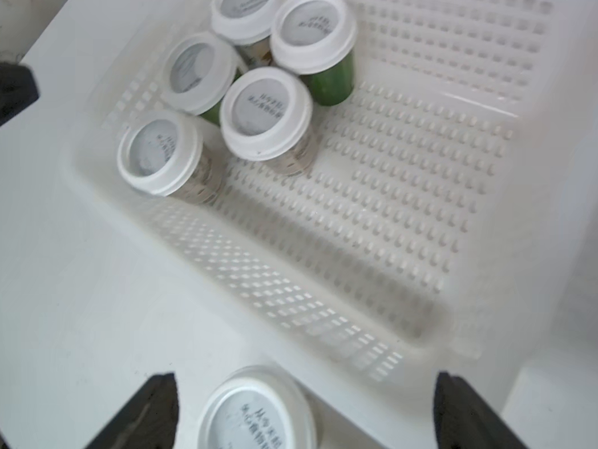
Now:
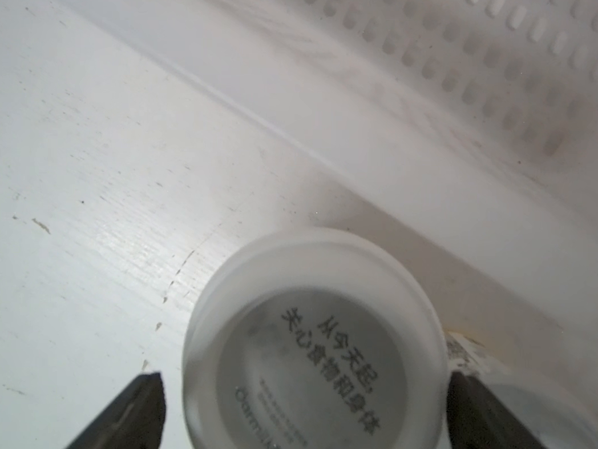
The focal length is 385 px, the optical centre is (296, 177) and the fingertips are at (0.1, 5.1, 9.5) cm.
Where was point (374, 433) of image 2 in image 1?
out of view
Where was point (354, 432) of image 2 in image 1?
out of view
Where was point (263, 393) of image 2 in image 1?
out of view
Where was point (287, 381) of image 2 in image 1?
[240, 443]
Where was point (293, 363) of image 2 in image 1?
[243, 432]
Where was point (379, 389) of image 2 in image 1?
out of view
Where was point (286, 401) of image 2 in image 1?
out of view
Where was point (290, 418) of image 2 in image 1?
out of view
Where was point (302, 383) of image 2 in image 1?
[246, 445]
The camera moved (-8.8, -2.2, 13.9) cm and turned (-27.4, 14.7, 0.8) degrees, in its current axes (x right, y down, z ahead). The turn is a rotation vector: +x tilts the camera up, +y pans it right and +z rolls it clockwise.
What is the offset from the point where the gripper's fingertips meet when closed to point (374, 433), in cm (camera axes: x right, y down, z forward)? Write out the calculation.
Match in image 1: out of view, so can't triangulate
Depth by eye ~ 10.0 cm
Right of the camera ~ 2.0 cm
Down from the camera ~ 6.2 cm
From the fingertips = (right, down, depth) - fingertips = (2.0, 6.2, 10.0) - (0.1, 5.1, 9.5) = (1.9, 1.1, 0.5) cm
Would closing now pinch that exact spot? maybe
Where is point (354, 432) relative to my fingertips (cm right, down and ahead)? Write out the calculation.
Match in image 1: out of view, so can't triangulate
Depth by eye ~ 10.1 cm
Right of the camera ~ 1.5 cm
Down from the camera ~ 6.2 cm
From the fingertips = (right, down, depth) - fingertips = (1.5, 6.2, 10.1) - (0.1, 5.1, 9.5) = (1.4, 1.1, 0.6) cm
Would closing now pinch that exact spot? maybe
